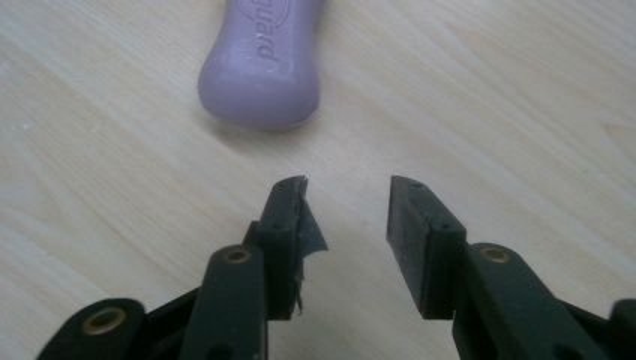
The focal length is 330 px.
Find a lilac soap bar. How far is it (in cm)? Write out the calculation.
Position in the image: (258, 87)
Endpoints: (205, 60), (313, 65)
Size in pixels = √((313 - 205)² + (65 - 60)²) = 108 px
Real size ≈ 4.3 cm
Depth = focal length · real size / size in pixels = 330 · 4.3 / 108 = 13.1 cm
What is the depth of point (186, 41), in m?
0.162
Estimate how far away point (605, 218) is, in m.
0.157
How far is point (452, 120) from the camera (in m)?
0.163
